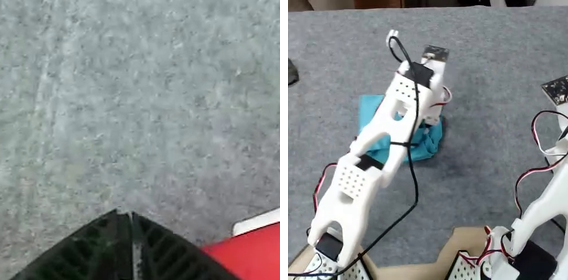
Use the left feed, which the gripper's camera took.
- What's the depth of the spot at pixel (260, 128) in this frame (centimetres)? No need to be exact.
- about 24cm
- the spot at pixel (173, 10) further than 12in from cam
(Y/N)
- N
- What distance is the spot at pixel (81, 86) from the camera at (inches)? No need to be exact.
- about 9in
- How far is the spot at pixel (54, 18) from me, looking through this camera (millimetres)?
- about 215mm
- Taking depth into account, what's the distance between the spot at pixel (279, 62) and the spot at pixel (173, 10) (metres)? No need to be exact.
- about 0.06m
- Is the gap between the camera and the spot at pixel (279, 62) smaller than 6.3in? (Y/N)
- N
